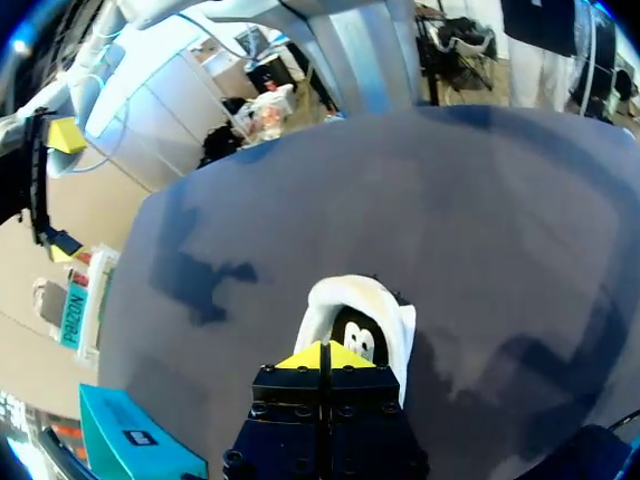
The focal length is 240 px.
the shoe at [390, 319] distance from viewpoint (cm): 13.8
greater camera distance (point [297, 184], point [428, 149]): point [297, 184]
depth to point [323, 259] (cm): 29.9
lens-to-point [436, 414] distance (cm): 16.4
